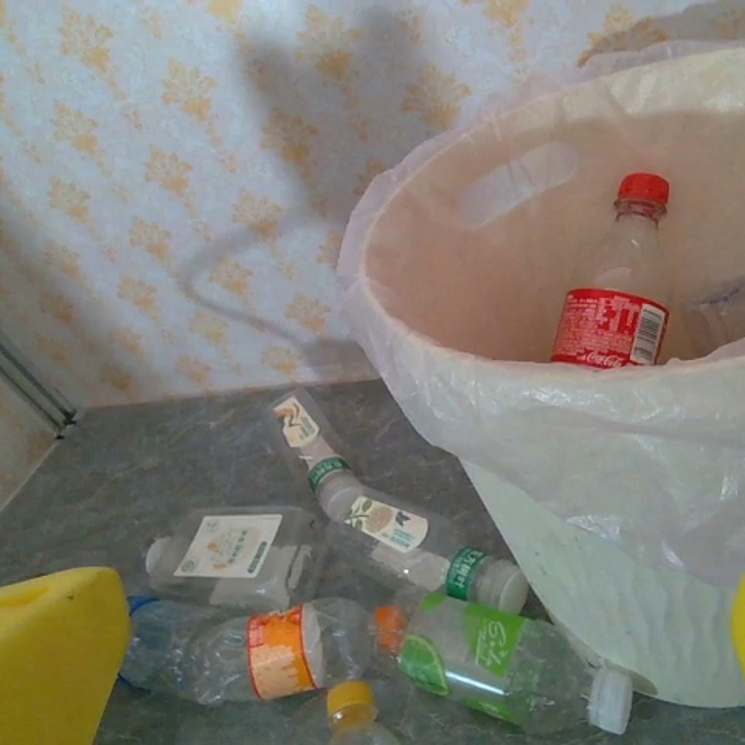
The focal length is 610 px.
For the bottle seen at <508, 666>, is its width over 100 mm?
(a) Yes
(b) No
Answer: (b) No
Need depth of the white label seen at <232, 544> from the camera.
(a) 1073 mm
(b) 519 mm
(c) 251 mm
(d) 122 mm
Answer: (b) 519 mm
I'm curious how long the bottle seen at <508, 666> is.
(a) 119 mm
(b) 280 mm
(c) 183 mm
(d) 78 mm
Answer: (c) 183 mm
